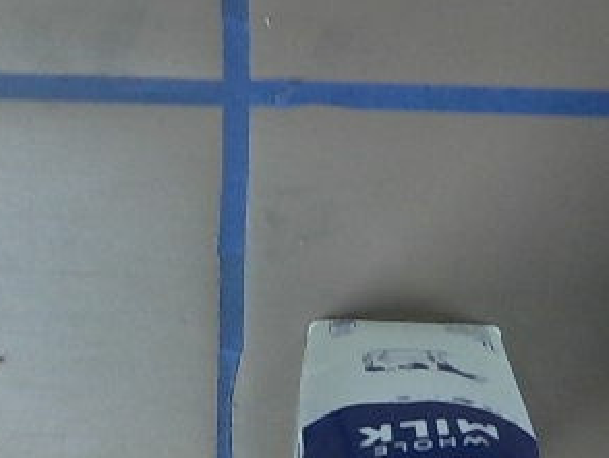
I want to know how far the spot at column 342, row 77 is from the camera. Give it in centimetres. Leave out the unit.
35.6
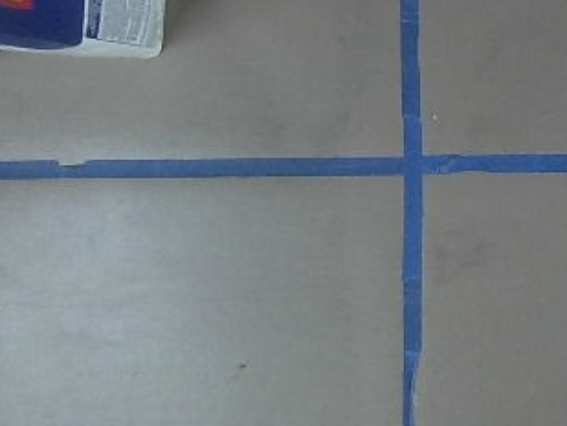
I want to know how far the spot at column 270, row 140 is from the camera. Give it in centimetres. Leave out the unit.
45.8
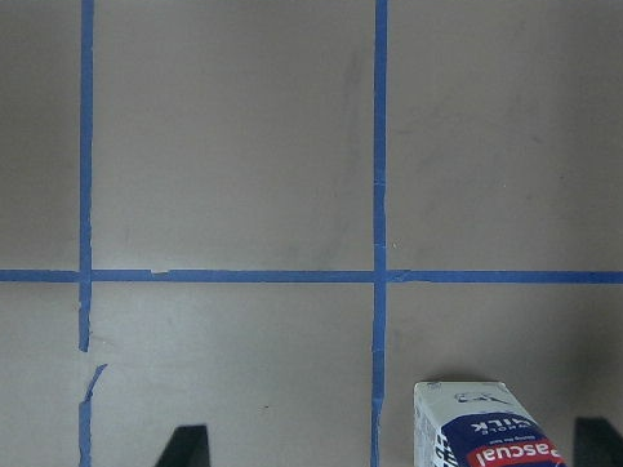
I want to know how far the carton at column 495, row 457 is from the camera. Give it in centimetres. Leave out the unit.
33.4
